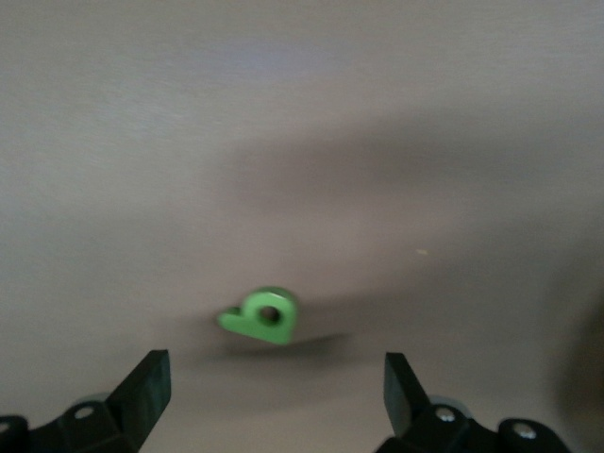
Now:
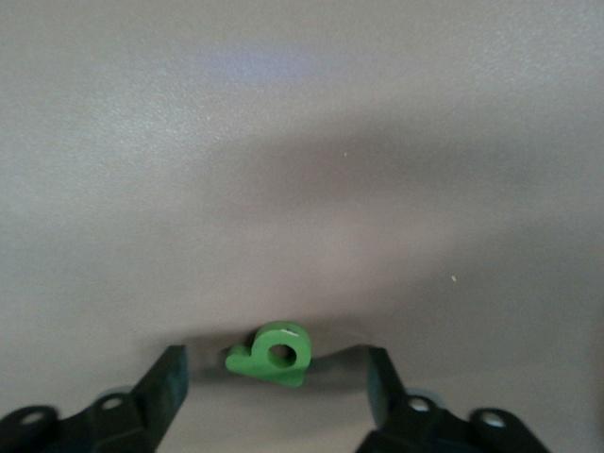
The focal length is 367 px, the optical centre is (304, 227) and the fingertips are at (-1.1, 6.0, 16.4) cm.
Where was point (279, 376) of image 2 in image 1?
[266, 333]
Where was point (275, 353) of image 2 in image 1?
[262, 313]
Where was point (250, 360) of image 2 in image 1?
[240, 319]
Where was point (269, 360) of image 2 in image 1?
[257, 319]
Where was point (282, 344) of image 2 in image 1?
[269, 306]
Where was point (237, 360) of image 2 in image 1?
[228, 319]
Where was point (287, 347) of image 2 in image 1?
[274, 309]
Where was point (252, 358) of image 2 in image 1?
[241, 317]
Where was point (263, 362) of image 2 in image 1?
[251, 322]
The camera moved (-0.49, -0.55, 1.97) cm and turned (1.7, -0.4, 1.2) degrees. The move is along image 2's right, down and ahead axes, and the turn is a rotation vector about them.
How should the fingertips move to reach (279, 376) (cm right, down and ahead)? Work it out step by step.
Same point in image 1: (266, 333)
Lens distortion: small
Corrected for the turn = (266, 333) rotated by (-1.7, 0.4, -1.2) degrees = (271, 346)
Shift in y = 346 - 376 = -30 px
Pixels from centre = 346 - 227 = 119 px
Depth = (focal length * move down - pixels from centre * move ahead) / shift = (367 * (-0.55) - 119 * 1.97) / (-30) = (-201.85 - 234.43) / (-30) = -436.28 / (-30) = 14.5 cm
Right of the camera = (x - centre x) * depth / focal length = (279 - 304) * 14.5 / 367 = -1.0 cm
Down from the camera = (y - centre y) * depth / focal length = (376 - 227) * 14.5 / 367 = 5.9 cm
Offset = (right, down, depth) - fingertips = (-1.0, 5.9, 14.5) - (-1.1, 6.0, 16.4) = (0.1, -0.1, -1.9) cm
Is that point where the fingertips would close? yes
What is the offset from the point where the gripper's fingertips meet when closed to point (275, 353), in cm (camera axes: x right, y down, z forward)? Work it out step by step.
Same point in image 1: (262, 313)
Lens distortion: small
Corrected for the turn = (262, 313) rotated by (-1.7, 0.4, -1.2) degrees = (266, 325)
Shift in y = 325 - 353 = -28 px
Pixels from centre = 325 - 227 = 98 px
Depth = (focal length * move down - pixels from centre * move ahead) / shift = (367 * (-0.55) - 98 * 1.97) / (-28) = (-201.85 - 193.06) / (-28) = -394.91 / (-28) = 14.1 cm
Right of the camera = (x - centre x) * depth / focal length = (275 - 304) * 14.1 / 367 = -1.1 cm
Down from the camera = (y - centre y) * depth / focal length = (353 - 227) * 14.1 / 367 = 4.8 cm
Offset = (right, down, depth) - fingertips = (-1.1, 4.8, 14.1) - (-1.1, 6.0, 16.4) = (0.0, -1.2, -2.3) cm
Is that point where the fingertips would close? maybe
